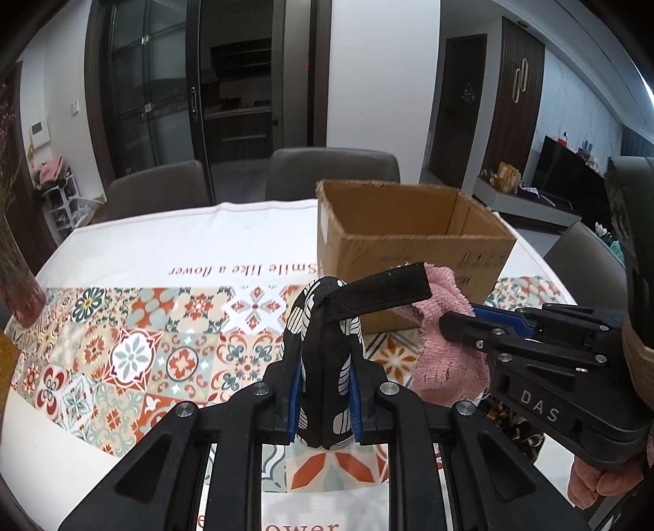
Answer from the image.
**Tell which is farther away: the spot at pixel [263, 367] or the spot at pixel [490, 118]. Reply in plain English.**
Between the spot at pixel [263, 367] and the spot at pixel [490, 118], the more distant from the lens is the spot at pixel [490, 118].

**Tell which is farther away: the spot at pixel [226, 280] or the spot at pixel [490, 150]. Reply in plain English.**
Between the spot at pixel [226, 280] and the spot at pixel [490, 150], the more distant from the lens is the spot at pixel [490, 150].

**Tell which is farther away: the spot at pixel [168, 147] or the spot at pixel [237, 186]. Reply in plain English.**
Between the spot at pixel [168, 147] and the spot at pixel [237, 186], the more distant from the lens is the spot at pixel [237, 186].

